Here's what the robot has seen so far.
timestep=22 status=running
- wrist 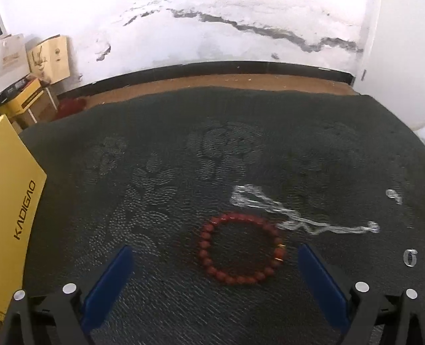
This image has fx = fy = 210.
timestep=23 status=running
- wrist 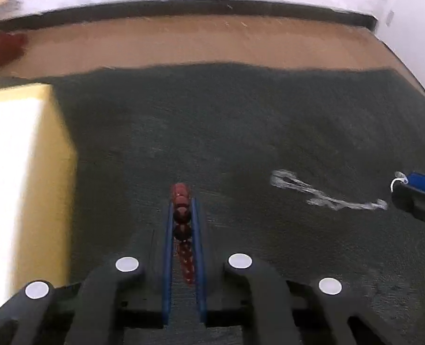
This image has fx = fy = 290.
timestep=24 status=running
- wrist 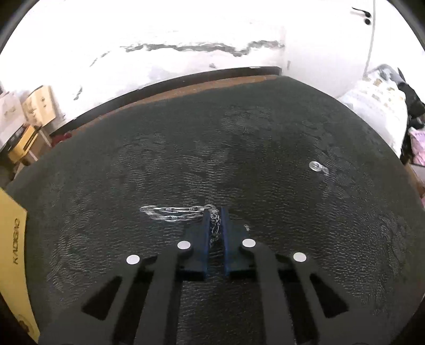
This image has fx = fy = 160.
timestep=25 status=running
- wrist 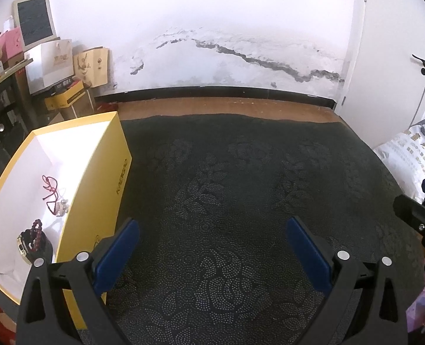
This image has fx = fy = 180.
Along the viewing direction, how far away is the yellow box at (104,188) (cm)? It's roughly 21.0 centimetres from the lens.
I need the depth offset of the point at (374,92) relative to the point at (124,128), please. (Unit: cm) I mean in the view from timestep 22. My estimate is 89.6 centimetres.
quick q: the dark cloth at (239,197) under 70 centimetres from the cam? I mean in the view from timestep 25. yes
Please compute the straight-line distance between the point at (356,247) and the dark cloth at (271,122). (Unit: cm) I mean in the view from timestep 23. I get 19.9 centimetres.
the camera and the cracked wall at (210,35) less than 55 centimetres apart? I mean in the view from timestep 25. no
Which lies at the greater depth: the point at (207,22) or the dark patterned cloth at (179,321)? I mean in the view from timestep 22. My answer is the point at (207,22).
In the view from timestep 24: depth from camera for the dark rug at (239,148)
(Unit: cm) It's about 17.9 centimetres away.
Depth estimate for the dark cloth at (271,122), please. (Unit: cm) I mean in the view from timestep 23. Estimated at 38.5 centimetres.
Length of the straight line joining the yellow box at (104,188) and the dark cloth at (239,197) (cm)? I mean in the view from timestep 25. That's roughly 20.4 centimetres.
